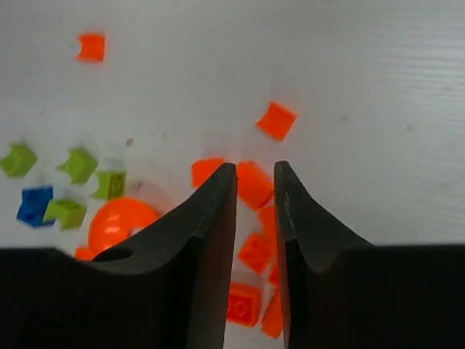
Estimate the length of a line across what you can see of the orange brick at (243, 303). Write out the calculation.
Physical size: about 2.1 cm
Opposite edges: (239, 323), (248, 285)
Size in pixels = sqrt((248 - 239)^2 + (323 - 285)^2) = 39 px
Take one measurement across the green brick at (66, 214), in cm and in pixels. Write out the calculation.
Physical size: about 2.2 cm
Opposite edges: (48, 205), (82, 222)
Size in pixels = sqrt((82 - 48)^2 + (222 - 205)^2) = 38 px
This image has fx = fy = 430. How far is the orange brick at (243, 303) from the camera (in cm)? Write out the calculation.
Depth = focal length * physical size / size in pixels = 430 * 2.1 / 39 = 23.2 cm
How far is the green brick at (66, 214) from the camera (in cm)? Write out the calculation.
Depth = focal length * physical size / size in pixels = 430 * 2.2 / 38 = 24.9 cm
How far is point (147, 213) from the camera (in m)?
0.234
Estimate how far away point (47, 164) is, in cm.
27.4
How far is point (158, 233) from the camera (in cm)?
8.6
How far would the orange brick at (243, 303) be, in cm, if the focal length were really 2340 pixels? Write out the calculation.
Depth = focal length * physical size / size in pixels = 2340 * 2.1 / 39 = 126.0 cm
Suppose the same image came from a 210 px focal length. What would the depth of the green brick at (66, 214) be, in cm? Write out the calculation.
Depth = focal length * physical size / size in pixels = 210 * 2.2 / 38 = 12.2 cm
